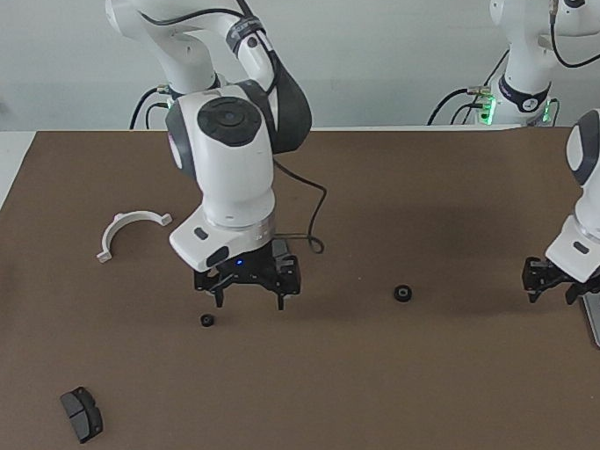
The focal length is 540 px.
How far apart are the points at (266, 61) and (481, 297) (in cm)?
56.4
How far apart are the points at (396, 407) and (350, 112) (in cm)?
138.8
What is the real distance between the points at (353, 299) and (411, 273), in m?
0.122
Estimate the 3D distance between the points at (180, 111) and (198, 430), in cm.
50.0
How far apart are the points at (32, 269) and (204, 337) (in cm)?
36.6
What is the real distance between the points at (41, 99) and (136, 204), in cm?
114.4
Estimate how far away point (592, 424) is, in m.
0.859
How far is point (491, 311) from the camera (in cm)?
97.4
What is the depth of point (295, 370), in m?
0.904
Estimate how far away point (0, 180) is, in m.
1.132
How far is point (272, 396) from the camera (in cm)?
87.7
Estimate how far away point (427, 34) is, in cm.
177.8
